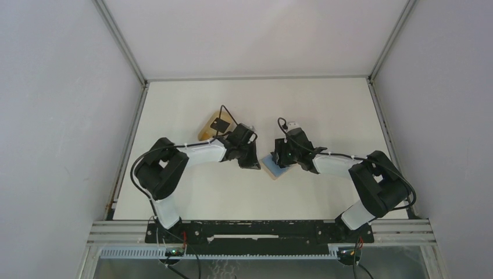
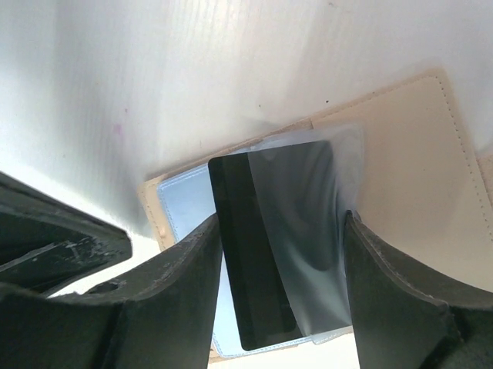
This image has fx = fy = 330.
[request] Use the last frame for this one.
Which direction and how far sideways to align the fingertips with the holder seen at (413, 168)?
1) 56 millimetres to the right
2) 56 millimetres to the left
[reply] 1)
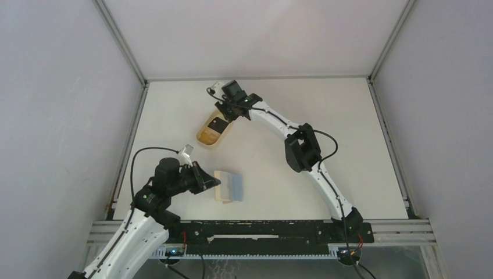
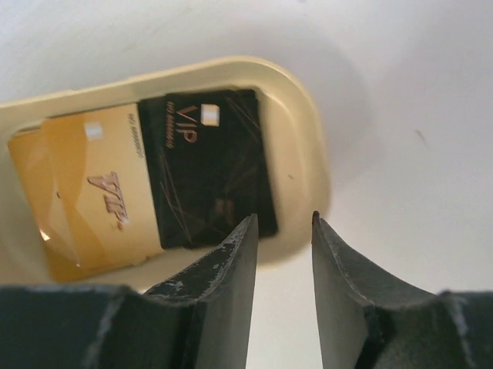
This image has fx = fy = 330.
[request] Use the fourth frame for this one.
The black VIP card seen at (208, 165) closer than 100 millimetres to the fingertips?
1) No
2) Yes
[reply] 2)
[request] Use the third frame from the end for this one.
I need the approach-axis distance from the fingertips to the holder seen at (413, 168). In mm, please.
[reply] 14 millimetres
